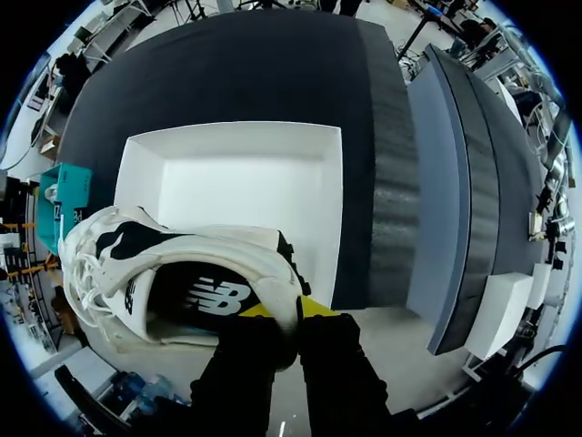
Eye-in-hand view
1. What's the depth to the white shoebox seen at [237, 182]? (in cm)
It's roughly 37.7 centimetres from the lens.
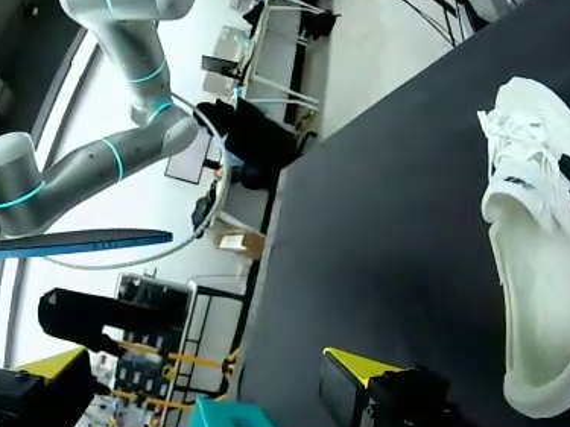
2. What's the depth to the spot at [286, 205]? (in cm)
It's roughly 95.5 centimetres from the lens.
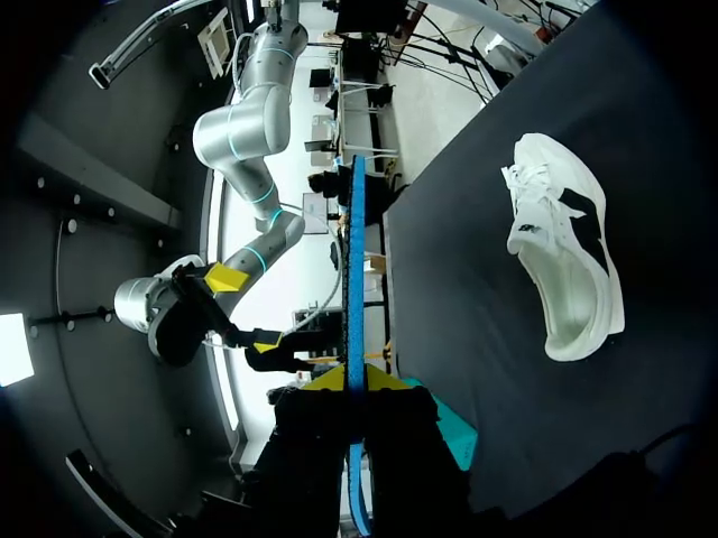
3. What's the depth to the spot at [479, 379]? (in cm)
It's roughly 42.5 centimetres from the lens.
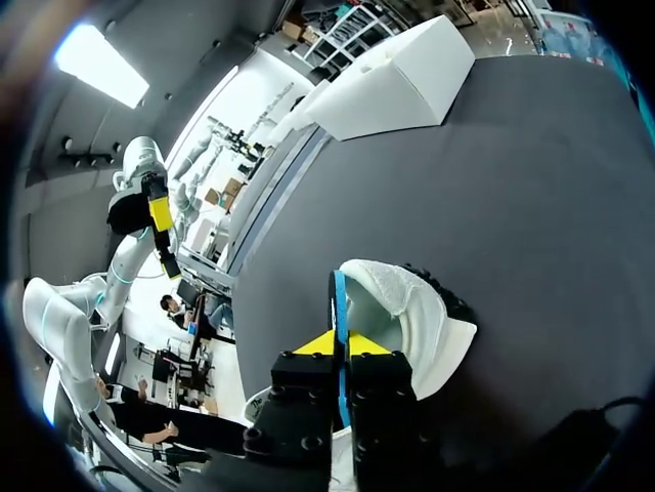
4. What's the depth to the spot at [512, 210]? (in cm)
It's roughly 16.4 centimetres from the lens.
